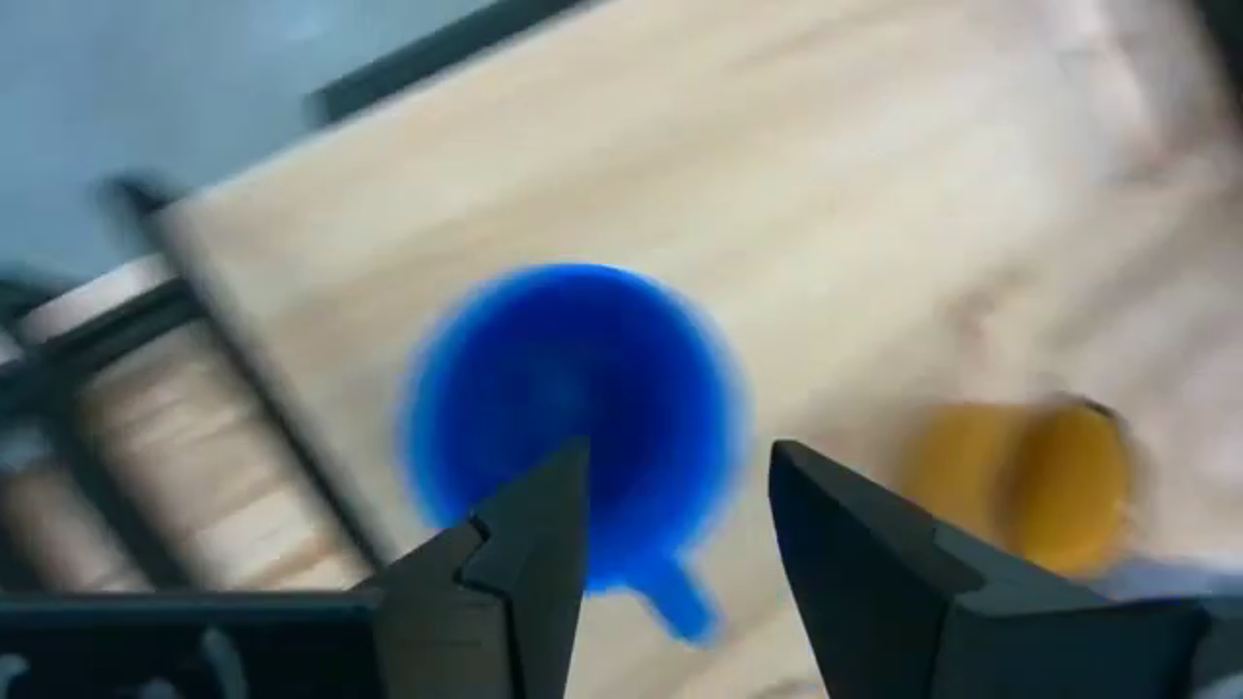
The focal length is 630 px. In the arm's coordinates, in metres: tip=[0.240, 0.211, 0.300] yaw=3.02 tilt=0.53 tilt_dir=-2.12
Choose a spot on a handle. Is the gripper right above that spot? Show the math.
Handle: pixel (667, 585)
Going straight down, the gripper lands at: (532, 443)
Gap right in the picture ≈ 0.019 m
Gap up in the picture ≈ -0.038 m
Picture right, in the arm's axes = (cos(yaw), sin(yaw)) = (cos(3.02), sin(3.02)) = (-0.993, 0.121)
Picture up, in the arm's axes = (-sin(yaw), cos(yaw)) = (-0.121, -0.993)
Move = gap right × picture right + gap up × picture up = 0.019 × (-0.993, 0.121) + (-0.038) × (-0.121, -0.993) = (-0.014, 0.040) m
New position = tip + move = (0.240, 0.211) + (-0.014, 0.040) = (0.226, 0.251) m
Distance to move = √((-0.014)² + 0.040²) = 0.042 m
Lined up (within 0.02 m)? 0.042 ≥ 0.02, so no
